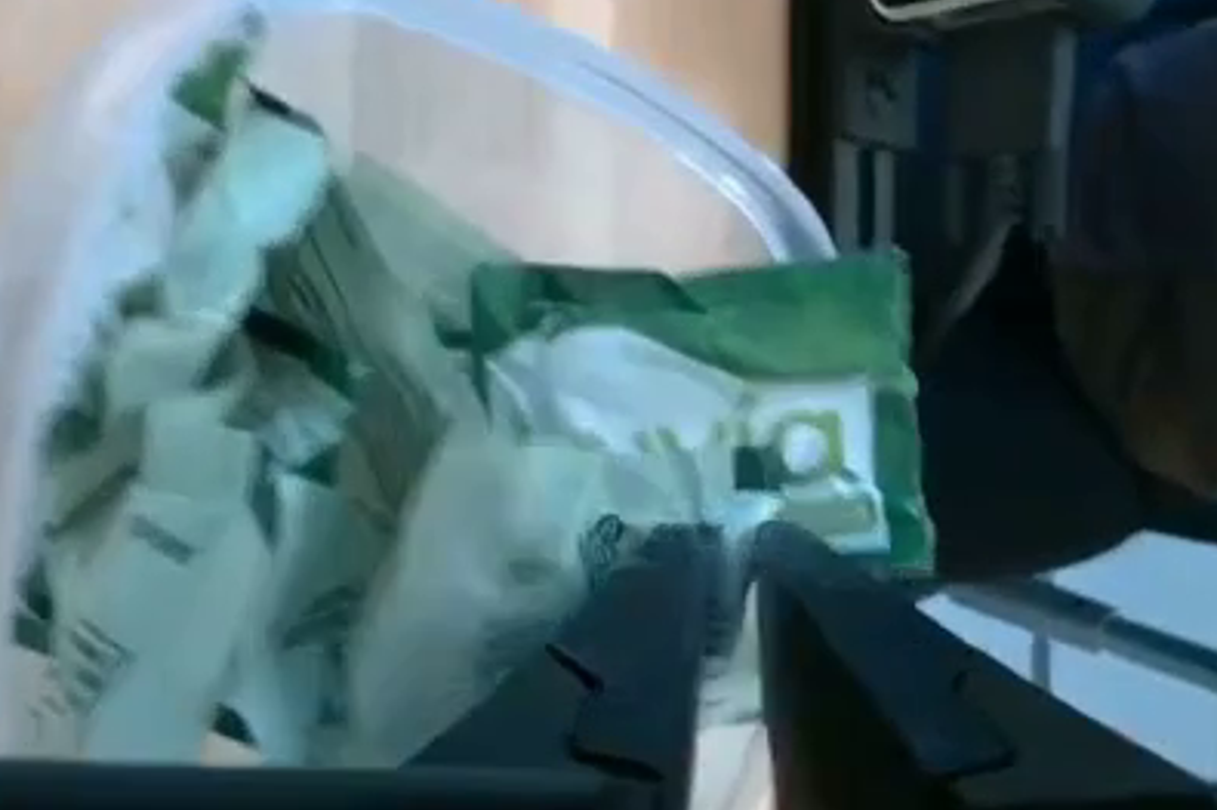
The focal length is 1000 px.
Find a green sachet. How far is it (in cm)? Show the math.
Location: (740, 358)
Opposite edges: (512, 426), (912, 413)
Size in the image = sqrt((912 - 512)^2 + (426 - 413)^2) = 400 px
Physical size ≈ 4.4 cm
Distance = focal length * physical size / size in the image = 1000 * 4.4 / 400 = 11.0 cm
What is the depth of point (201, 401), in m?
0.09
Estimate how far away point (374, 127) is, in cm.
14.2
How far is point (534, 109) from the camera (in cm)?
15.9
